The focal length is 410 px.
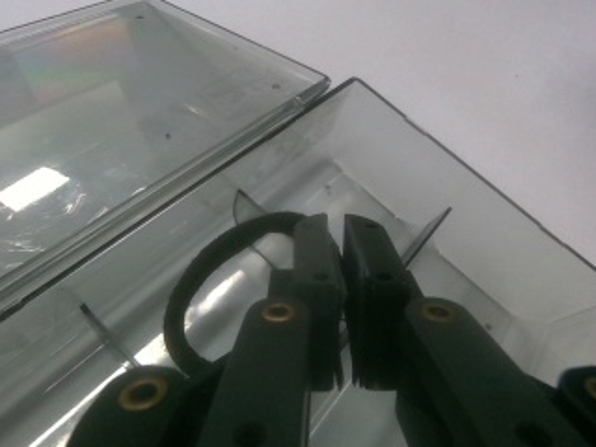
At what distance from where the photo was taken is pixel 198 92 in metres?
0.188

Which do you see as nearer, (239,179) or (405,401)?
(405,401)

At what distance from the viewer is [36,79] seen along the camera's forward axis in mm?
166

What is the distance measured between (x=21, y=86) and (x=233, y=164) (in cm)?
10.7

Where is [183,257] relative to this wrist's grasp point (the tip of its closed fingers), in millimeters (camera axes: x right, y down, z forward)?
(-50, 5, 29)

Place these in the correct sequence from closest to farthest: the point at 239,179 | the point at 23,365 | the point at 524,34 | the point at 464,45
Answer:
the point at 23,365 → the point at 239,179 → the point at 464,45 → the point at 524,34

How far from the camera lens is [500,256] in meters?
0.158

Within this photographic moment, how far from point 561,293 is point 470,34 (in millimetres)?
213

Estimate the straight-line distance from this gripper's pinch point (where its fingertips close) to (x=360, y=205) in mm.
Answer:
70

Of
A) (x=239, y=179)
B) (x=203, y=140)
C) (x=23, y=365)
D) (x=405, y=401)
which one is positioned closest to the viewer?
(x=405, y=401)

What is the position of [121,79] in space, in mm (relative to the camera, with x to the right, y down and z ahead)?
(-78, -64, 179)

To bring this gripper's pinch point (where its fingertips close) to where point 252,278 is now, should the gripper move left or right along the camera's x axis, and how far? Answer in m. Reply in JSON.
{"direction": "left", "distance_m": 0.026}

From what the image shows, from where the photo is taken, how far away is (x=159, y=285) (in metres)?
0.137

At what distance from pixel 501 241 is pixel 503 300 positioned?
1.31 inches

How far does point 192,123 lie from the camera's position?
0.176 meters

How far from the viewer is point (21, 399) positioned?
11.1cm

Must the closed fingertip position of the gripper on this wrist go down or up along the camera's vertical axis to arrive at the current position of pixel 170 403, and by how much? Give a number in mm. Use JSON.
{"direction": "down", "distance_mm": 17}

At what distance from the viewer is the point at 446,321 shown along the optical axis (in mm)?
67

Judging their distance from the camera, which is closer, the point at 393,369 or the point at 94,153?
the point at 393,369

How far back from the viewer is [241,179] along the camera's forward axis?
0.138m

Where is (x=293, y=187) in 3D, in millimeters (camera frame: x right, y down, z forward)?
(-2, -16, 174)

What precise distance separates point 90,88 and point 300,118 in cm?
9.7

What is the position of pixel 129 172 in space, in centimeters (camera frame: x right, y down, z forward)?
(-6.5, -2.0, 15.5)

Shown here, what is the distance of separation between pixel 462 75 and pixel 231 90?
0.507ft

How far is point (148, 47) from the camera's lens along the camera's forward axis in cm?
19.4

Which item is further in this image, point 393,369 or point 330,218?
point 330,218

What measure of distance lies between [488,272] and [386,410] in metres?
0.072
